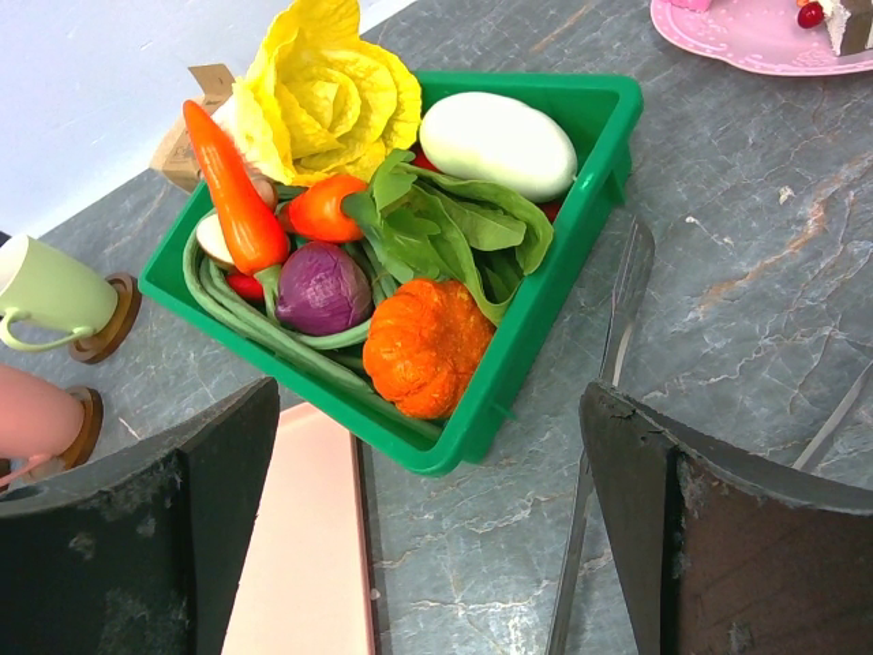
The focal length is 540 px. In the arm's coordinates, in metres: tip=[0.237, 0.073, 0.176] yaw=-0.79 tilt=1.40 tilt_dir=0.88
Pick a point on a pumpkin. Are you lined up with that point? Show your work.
Pumpkin: at (426, 347)
Spot straight below the gripper: (586, 494)
Error right in the image ≈ -0.054 m
Error up in the image ≈ 0.068 m
Image right, in the arm's axes = (cos(yaw), sin(yaw)) = (cos(-0.79), sin(-0.79)) = (0.704, -0.710)
Image up, in the arm's axes = (-sin(yaw), cos(yaw)) = (0.710, 0.704)
Move = error right · image right + error up · image up = -0.054 · (0.704, -0.710) + 0.068 · (0.710, 0.704) = (0.010, 0.086) m
Target = tip + move = (0.237, 0.073) + (0.010, 0.086) = (0.247, 0.159) m
Length of the move = √(0.010² + 0.086²) = 0.087 m
Lined up (within 0.02 m)? 0.087 ≥ 0.02, so no
